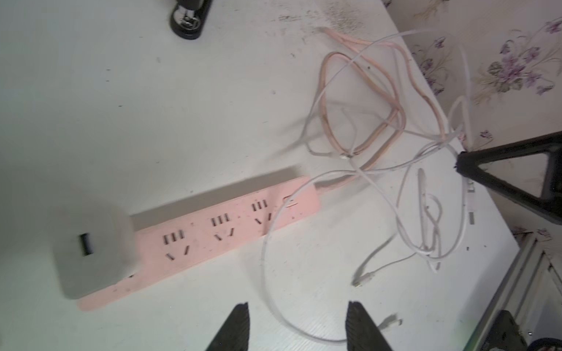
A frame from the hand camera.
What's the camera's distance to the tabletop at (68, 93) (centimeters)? 25.6 cm
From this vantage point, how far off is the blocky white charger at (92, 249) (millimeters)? 159 mm
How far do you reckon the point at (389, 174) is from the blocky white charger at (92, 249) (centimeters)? 37.1 cm
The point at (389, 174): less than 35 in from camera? yes
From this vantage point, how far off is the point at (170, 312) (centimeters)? 23.4 cm
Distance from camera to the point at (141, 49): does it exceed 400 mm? no
